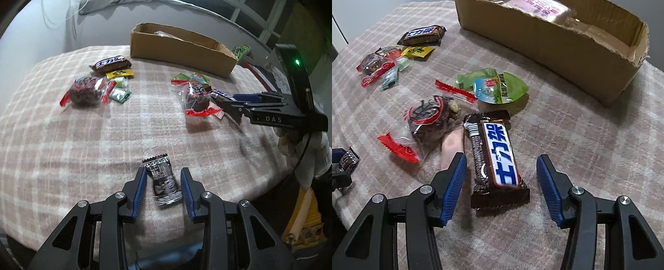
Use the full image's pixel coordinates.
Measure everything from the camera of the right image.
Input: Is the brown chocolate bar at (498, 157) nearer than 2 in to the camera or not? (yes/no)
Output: No
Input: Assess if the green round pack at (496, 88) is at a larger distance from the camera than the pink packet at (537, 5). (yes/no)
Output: No
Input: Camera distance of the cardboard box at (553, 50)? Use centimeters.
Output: 14.6 cm
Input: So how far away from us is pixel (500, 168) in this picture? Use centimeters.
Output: 11.2 cm
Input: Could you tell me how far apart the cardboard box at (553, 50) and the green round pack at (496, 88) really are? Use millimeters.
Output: 71 mm
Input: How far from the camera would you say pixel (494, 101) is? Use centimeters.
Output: 14.4 cm
